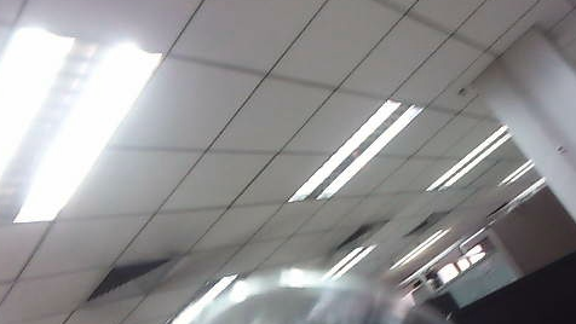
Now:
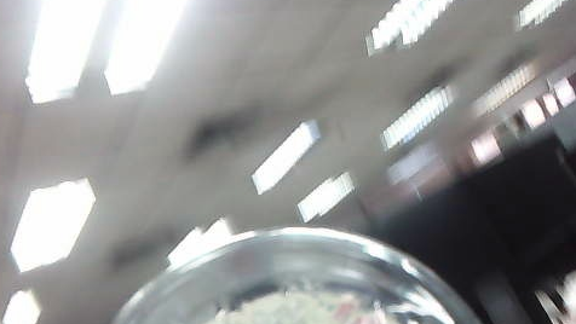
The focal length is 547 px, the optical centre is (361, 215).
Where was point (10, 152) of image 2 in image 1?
out of view
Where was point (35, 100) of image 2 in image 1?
out of view
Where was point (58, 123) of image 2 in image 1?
out of view
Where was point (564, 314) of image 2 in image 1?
out of view
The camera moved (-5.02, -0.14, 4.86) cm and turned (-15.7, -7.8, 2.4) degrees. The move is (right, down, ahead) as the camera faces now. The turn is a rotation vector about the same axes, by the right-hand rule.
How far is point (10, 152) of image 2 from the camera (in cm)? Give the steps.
In image 1: out of view, so can't triangulate
Estimated depth: about 249.3 cm
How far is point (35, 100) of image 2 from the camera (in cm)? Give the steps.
In image 1: out of view, so can't triangulate
Estimated depth: about 225.9 cm
